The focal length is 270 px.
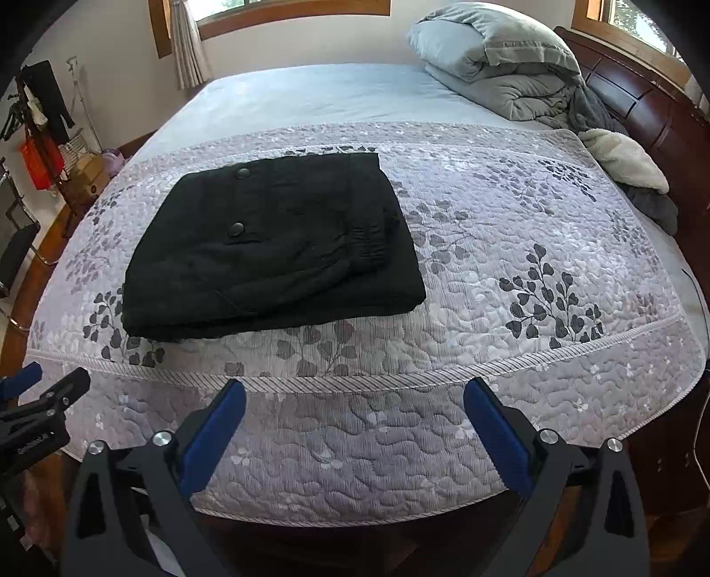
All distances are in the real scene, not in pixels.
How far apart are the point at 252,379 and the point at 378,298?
15.7cm

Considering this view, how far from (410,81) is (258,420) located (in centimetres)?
127.6

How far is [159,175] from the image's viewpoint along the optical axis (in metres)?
0.500

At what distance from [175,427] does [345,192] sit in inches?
12.87

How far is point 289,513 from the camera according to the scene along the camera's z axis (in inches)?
7.79

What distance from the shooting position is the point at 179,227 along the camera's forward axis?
271 mm

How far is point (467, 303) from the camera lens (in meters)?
0.309

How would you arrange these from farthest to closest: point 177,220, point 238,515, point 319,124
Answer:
point 319,124 → point 177,220 → point 238,515

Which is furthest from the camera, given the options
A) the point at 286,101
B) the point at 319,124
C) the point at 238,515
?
the point at 286,101

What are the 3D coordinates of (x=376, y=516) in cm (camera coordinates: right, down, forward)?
(2.0, 20.5, 19.9)

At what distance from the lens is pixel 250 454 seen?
0.224 meters

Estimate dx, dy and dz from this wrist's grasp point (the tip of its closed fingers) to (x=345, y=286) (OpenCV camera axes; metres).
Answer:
(-0.012, -0.051, 0.135)

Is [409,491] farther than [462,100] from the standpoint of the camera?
No

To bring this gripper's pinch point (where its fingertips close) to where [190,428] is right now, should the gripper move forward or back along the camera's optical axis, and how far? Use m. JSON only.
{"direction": "back", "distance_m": 0.054}

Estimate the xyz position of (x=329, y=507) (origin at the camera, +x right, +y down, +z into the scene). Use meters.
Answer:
(-0.026, 0.194, 0.203)

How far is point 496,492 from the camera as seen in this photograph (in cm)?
20.2

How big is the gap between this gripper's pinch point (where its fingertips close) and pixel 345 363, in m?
0.151

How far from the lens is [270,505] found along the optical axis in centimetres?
20.0

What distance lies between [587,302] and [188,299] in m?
0.526

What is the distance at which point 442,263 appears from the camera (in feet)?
1.109

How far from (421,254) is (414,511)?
30.1cm

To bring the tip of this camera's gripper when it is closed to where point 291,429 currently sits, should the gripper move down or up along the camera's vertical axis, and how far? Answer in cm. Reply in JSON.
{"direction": "down", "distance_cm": 8.9}

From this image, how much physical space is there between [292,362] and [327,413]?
65mm

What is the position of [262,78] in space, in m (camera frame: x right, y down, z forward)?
(-0.459, -1.087, 0.943)

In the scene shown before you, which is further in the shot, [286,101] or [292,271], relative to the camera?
[286,101]

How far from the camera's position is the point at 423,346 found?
286 mm

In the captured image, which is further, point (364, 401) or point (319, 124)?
point (319, 124)
